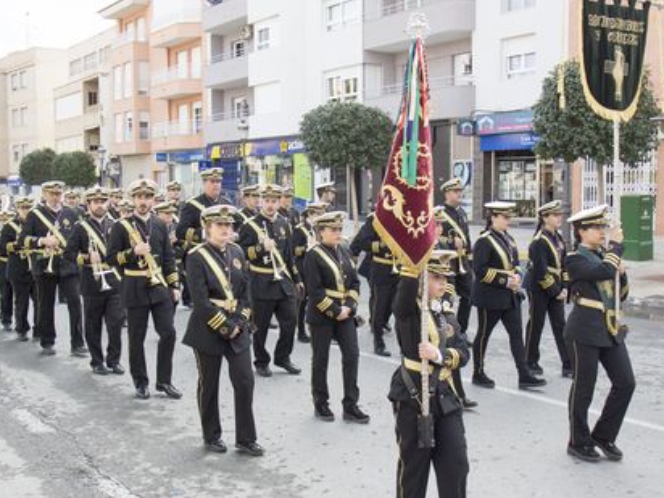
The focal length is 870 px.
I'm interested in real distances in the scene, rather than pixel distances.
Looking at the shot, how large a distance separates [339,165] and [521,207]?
21.0 ft

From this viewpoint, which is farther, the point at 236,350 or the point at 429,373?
the point at 236,350

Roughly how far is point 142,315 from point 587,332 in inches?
171

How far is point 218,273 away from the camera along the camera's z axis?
6.76 metres

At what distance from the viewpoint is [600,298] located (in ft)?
20.9

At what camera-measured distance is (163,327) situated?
8414mm

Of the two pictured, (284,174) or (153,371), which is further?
(284,174)

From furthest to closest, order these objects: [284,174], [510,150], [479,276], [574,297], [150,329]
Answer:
[284,174] > [510,150] > [150,329] > [479,276] > [574,297]

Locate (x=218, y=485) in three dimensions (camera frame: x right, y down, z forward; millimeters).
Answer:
(-748, 1559, 5722)

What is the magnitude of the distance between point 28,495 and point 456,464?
280cm

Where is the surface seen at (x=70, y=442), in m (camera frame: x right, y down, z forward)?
(-2.04, 1.50, 6.76)

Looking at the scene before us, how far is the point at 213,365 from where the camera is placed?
657 centimetres

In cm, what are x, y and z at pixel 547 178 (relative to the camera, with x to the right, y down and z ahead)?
(706, -232, 2877)

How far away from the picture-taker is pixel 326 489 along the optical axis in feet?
18.4

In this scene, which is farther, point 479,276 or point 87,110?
point 87,110

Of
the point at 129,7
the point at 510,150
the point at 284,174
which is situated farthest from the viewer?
the point at 129,7

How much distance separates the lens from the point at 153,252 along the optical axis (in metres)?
8.85

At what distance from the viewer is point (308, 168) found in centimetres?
3806

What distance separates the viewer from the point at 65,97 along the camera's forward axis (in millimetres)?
65001

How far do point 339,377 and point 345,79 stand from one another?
27994 millimetres

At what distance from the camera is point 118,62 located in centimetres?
5383

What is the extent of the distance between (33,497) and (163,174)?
4665cm

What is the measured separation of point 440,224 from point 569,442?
13.4 ft
